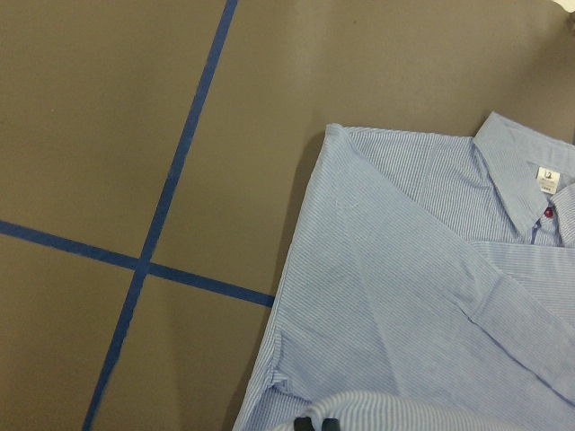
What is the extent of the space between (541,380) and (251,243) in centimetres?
32.2

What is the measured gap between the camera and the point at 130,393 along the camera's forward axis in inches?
13.30

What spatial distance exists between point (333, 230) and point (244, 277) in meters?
0.095

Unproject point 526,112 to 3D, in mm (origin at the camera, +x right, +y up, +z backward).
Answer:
(265, 118, -465)

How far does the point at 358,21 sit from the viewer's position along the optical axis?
436mm

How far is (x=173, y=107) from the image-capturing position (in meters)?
0.381

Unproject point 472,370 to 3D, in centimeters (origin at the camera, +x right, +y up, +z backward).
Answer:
(17.8, -14.7, -40.3)

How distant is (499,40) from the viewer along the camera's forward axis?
472mm

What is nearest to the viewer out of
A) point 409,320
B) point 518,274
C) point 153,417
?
point 153,417

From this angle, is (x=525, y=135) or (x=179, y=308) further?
(x=525, y=135)

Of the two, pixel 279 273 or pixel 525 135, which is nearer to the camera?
pixel 279 273

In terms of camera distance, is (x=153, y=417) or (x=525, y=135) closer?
(x=153, y=417)

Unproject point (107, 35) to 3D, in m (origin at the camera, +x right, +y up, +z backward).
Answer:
(-0.163, 0.165, -0.377)

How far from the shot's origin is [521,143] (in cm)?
45.4

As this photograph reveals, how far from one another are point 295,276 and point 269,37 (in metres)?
0.234

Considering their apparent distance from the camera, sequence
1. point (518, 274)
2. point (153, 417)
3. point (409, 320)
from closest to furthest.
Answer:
point (153, 417) < point (409, 320) < point (518, 274)

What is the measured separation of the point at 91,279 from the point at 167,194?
9.4 centimetres

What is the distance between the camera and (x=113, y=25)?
380 mm

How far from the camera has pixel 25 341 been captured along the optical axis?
1.076ft

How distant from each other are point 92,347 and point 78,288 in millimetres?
49

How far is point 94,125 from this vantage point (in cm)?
36.3

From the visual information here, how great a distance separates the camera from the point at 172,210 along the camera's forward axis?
14.45 inches

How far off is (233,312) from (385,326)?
0.471 feet
